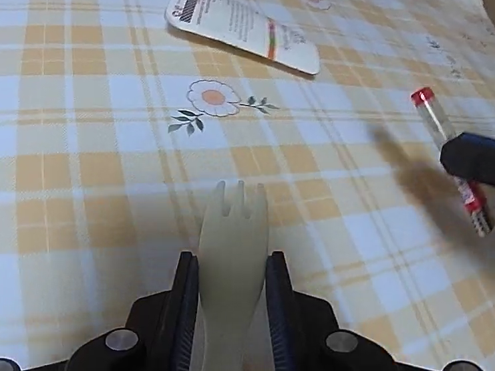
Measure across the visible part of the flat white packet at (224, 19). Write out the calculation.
Physical span ≈ 11.1 cm
Opposite edges: (169, 0), (318, 53)
Span in pixels = sqrt((318 - 169)^2 + (53 - 0)^2) = 158 px
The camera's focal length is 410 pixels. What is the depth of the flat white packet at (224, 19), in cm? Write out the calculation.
Distance from the camera = focal length * physical span / span in pixels = 410 * 11.1 / 158 = 28.8 cm
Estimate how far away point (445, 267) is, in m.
0.208
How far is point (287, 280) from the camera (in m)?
0.105
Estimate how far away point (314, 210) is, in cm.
20.4
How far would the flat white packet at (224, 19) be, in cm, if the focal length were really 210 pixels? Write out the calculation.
Distance from the camera = focal length * physical span / span in pixels = 210 * 11.1 / 158 = 14.8 cm
